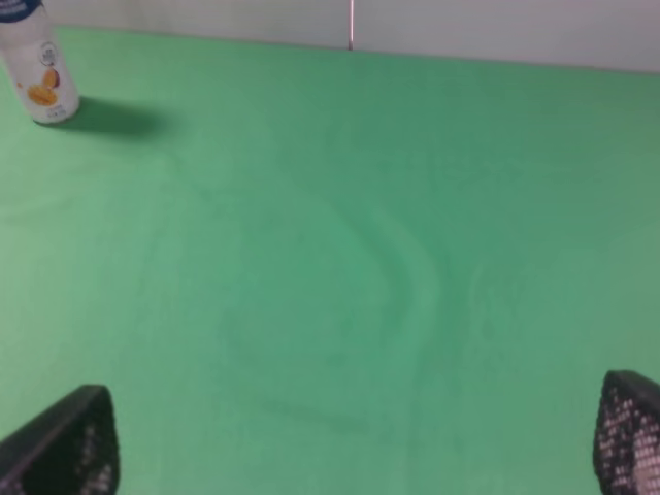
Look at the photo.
[request] Where in the image can you see the bottle? Don't guess: give 'none' if it isn't shown.
[reply] (x=40, y=64)
[request] Depth-wise, the spot at pixel (x=352, y=126) or the spot at pixel (x=532, y=432): which comes first?
[reply] the spot at pixel (x=532, y=432)
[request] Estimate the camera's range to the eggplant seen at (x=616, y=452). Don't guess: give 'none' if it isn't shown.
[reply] none
